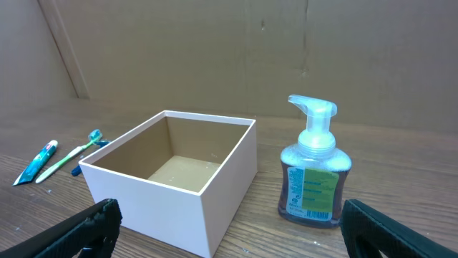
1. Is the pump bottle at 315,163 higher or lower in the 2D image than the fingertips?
higher
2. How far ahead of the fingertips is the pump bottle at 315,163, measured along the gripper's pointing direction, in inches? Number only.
6.1
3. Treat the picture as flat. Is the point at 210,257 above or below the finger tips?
below
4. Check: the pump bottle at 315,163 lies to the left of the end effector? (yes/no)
no
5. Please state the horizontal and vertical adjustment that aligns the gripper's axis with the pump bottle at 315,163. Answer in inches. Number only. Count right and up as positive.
[4.0, -3.1]
